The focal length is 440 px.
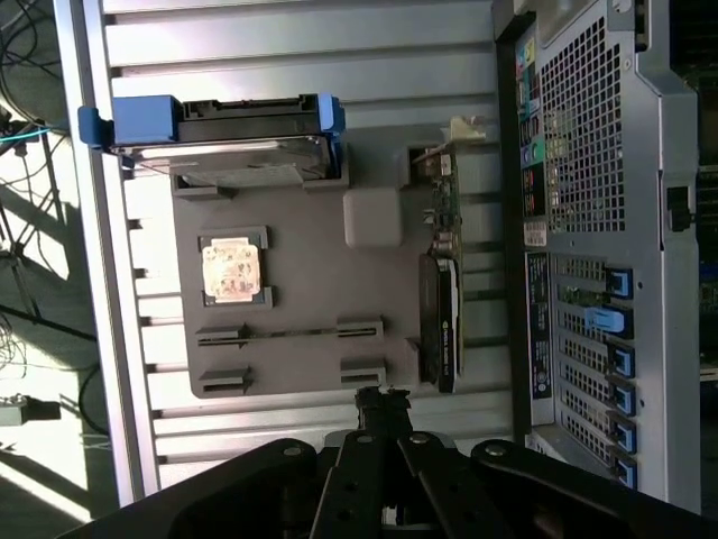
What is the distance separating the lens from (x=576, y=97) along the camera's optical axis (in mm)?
255

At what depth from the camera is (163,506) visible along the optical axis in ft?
0.26

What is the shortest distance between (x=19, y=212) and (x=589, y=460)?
1.41 m

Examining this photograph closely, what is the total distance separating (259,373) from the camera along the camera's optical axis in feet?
1.19

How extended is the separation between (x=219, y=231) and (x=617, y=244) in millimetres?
267

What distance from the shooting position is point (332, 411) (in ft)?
1.23

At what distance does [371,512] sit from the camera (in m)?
0.08

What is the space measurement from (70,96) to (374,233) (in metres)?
0.30

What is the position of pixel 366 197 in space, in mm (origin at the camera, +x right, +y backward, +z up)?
(4, -215, 38)

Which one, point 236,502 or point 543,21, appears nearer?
point 236,502

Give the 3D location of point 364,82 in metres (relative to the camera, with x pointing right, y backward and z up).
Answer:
(0.005, -0.350, 0.153)

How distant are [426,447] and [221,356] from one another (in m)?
0.29

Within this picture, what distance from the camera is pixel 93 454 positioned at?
1.25 metres

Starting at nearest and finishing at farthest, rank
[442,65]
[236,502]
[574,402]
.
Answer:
[236,502], [574,402], [442,65]

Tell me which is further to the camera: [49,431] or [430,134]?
[49,431]

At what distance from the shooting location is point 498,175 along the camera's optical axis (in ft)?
1.17

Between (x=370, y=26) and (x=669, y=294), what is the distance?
28.4cm

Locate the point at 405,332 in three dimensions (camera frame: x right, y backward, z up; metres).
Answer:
(0.039, -0.361, -0.047)

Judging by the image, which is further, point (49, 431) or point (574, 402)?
point (49, 431)

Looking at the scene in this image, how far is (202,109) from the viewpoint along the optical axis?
0.20 meters

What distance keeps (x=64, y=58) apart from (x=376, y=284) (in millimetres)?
304

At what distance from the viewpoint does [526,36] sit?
31.2cm

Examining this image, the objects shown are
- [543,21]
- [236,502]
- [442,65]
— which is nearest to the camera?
[236,502]
